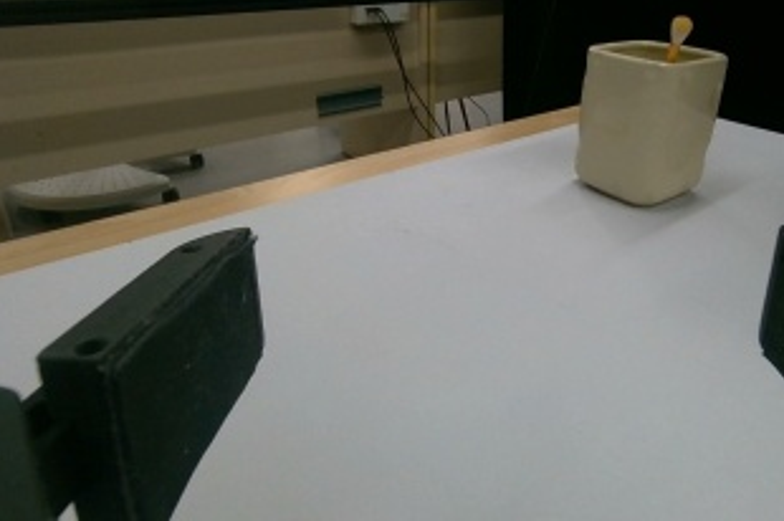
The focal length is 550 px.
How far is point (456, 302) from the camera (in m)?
0.301
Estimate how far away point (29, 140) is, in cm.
116.0
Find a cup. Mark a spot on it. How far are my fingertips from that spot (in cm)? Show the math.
Where the fingertips would meet: at (497, 254), depth ≈ 11.4 cm
Cup: at (651, 125), depth ≈ 37.9 cm
Forward = object depth − fingertip depth = 37.9 − 11.4 = 26.5 cm
Right of the fingertips ≈ 12.8 cm
Down from the fingertips ≈ -7.2 cm
Total distance = √(forward² + right² + down²) = √(26.5² + 12.8² + (-7.2)²) = 30.3 cm
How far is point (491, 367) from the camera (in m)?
0.255
